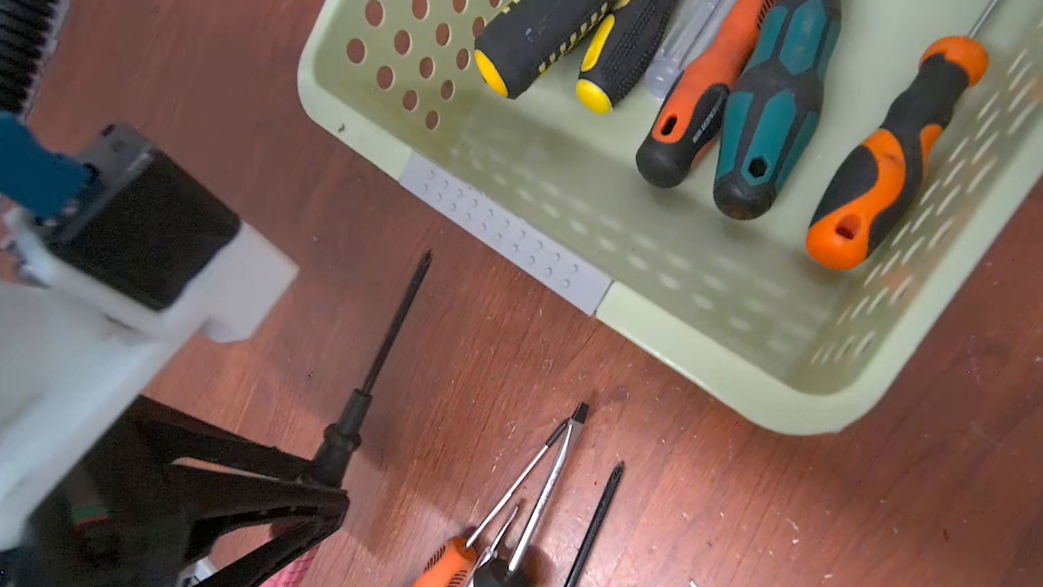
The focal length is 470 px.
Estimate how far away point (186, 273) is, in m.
0.123
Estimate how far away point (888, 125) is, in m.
0.160
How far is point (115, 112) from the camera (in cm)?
34.4
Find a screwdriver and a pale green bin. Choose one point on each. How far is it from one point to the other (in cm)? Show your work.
Screwdriver: pixel (775, 98), depth ≈ 16.1 cm
Pale green bin: pixel (775, 316), depth ≈ 18.3 cm
Offset across the image ≈ 6.9 cm
Depth offset = 18.3 − 16.1 = 2.2 cm
Distance = √(offset across the image² + depth offset²) = √(6.9² + 2.2²) = 7.2 cm
